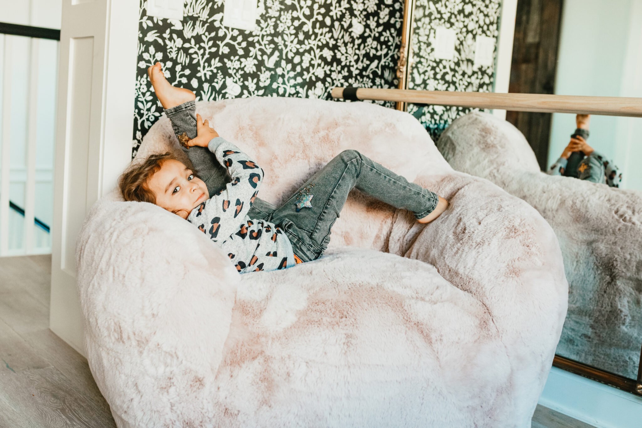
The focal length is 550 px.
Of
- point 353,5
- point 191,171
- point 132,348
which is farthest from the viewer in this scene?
point 353,5

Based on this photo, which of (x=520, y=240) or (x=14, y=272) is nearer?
(x=520, y=240)

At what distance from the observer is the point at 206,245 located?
1.22 m

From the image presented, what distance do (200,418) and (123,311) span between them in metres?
0.26

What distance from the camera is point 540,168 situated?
1.92 meters

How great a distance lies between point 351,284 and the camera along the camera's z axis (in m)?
1.24

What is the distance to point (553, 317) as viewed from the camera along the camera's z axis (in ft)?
4.14

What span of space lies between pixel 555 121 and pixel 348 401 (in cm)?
134

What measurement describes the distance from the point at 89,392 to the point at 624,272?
158 cm

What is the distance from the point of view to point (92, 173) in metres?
1.82

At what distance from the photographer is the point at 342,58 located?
7.95 feet

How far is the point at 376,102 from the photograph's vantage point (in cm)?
254

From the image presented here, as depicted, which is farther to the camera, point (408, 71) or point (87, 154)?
point (408, 71)

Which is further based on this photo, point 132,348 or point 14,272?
point 14,272

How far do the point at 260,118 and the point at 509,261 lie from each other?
903 mm

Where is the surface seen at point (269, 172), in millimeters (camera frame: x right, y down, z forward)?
(-166, -133, 1777)

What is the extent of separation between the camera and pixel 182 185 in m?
1.54

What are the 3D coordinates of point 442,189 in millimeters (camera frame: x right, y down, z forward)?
(377, -77, 1702)

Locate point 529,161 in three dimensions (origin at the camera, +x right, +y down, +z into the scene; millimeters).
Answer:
(743, -187, 1959)

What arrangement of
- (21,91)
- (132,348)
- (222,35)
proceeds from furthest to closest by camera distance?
(21,91) > (222,35) > (132,348)

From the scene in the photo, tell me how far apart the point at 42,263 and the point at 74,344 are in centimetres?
110

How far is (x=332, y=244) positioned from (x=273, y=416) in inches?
31.6

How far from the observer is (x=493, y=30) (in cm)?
228
